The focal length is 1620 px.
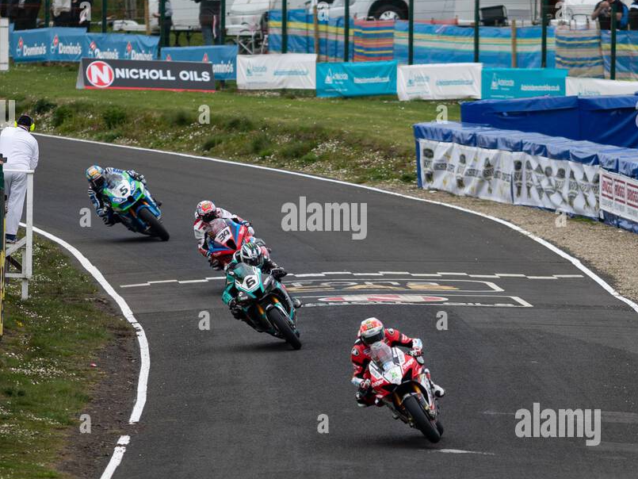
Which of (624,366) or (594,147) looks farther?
(594,147)

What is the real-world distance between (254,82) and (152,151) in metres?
6.70

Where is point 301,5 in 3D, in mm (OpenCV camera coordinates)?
(-482, -6454, 44786)

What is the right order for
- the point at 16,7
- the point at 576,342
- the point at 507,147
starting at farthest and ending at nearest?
1. the point at 16,7
2. the point at 507,147
3. the point at 576,342

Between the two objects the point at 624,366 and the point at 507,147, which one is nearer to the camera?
the point at 624,366

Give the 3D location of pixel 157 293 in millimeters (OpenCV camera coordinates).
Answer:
(-2383, 800, 23829)

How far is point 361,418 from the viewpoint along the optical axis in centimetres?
1689

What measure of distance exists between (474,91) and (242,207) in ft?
35.7

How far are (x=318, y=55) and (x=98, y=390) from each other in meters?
24.7

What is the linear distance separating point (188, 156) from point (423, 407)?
68.3 feet

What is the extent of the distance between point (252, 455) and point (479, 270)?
9.83 metres

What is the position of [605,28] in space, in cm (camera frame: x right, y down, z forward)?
(688, -506, 3894)

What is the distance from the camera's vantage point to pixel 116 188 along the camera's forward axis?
87.2 ft

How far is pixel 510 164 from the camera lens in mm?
30316

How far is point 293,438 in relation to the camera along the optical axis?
16060mm

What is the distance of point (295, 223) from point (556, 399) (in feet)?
38.1

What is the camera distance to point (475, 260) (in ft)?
83.1

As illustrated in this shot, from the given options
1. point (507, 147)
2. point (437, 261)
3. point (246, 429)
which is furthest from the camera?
point (507, 147)

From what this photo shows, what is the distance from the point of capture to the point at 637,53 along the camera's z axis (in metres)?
37.9

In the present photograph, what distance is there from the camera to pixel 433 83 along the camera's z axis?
39.6 m

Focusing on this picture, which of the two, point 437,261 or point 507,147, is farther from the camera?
point 507,147

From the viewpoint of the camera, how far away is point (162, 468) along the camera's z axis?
15195 mm

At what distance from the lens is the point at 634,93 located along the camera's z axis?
110 ft
